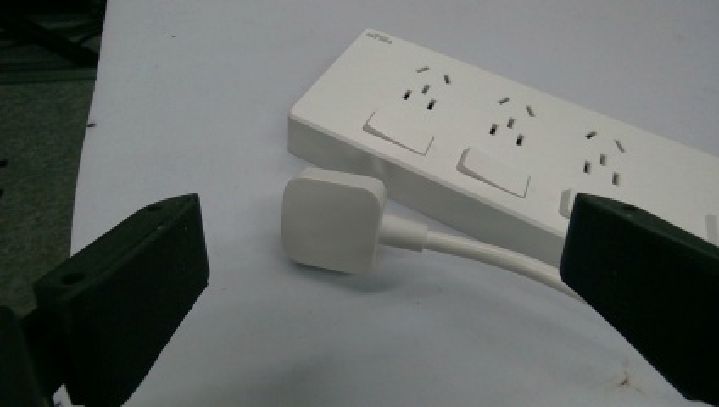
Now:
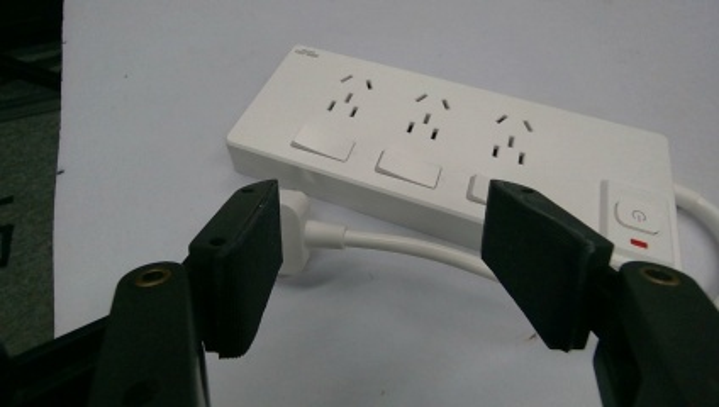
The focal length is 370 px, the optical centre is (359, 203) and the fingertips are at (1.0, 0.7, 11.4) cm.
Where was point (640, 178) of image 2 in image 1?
out of view
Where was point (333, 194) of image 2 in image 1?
[400, 190]
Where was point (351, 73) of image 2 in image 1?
[428, 65]
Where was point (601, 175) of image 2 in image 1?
[705, 209]
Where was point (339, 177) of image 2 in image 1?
[417, 171]
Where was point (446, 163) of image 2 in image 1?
[535, 172]
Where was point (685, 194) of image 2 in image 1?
out of view
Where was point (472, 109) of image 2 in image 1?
[559, 120]
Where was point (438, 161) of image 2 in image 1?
[526, 169]
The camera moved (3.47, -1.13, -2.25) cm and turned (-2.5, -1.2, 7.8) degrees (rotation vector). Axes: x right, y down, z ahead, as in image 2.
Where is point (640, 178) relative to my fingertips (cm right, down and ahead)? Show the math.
In image 1: out of view, so can't triangulate
Estimated depth ≈ 17.5 cm
Right of the camera = (x - centre x) * depth / focal length = (640 - 359) * 17.5 / 370 = 13.3 cm
Down from the camera = (y - centre y) * depth / focal length = (178 - 203) * 17.5 / 370 = -1.2 cm
From the fingertips = (right, down, depth) - fingertips = (13.3, -1.2, 17.5) - (1.0, 0.7, 11.4) = (12.3, -1.9, 6.1) cm
Would the fingertips close on that exact spot? no
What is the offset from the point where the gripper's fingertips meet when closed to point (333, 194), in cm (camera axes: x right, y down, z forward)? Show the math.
In image 1: (400, 190)
Lens distortion: small
With the camera's turn undone = (400, 190) rotated by (2.5, 1.2, -7.8) degrees = (405, 168)
Parallax in x = 405 - 333 = 72 px
Pixels from centre = 405 - 359 = 46 px
Depth = (focal length * move right - pixels from centre * move ahead) / parallax = (370 * 3.47 - 46 * (-2.25)) / 72 = (1283.9 - (-103.5)) / 72 = 1387.4 / 72 = 19.3 cm
Right of the camera = (x - centre x) * depth / focal length = (333 - 359) * 19.3 / 370 = -1.4 cm
Down from the camera = (y - centre y) * depth / focal length = (194 - 203) * 19.3 / 370 = -0.5 cm
From the fingertips = (right, down, depth) - fingertips = (-1.4, -0.5, 19.3) - (1.0, 0.7, 11.4) = (-2.4, -1.2, 7.9) cm
Would the fingertips close on that exact spot? no
